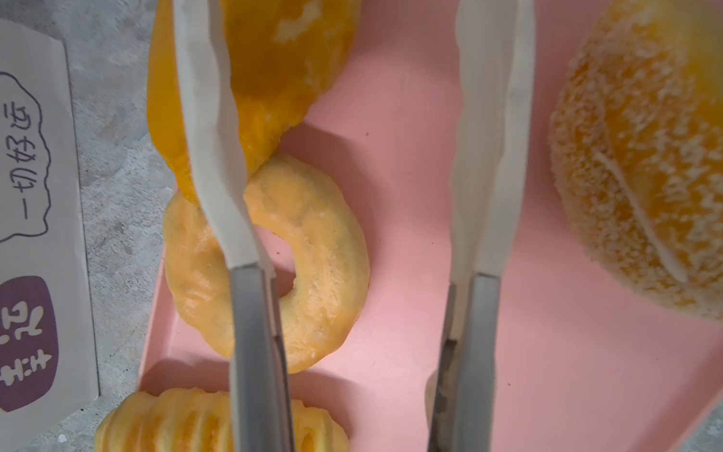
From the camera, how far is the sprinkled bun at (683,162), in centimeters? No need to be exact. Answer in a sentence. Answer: The range from the camera to the sprinkled bun at (683,162) is 9 cm.
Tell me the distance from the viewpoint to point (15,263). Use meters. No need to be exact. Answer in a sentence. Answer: Point (15,263) is at a depth of 0.17 m.
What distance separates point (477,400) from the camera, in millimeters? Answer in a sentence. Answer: Along the camera's viewing axis, point (477,400) is 70 mm out.
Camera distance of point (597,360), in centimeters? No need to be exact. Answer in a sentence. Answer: The camera is separated from point (597,360) by 15 cm.
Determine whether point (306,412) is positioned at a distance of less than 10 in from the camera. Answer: Yes
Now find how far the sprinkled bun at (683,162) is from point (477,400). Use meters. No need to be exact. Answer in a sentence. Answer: The distance of point (477,400) from the sprinkled bun at (683,162) is about 0.08 m.
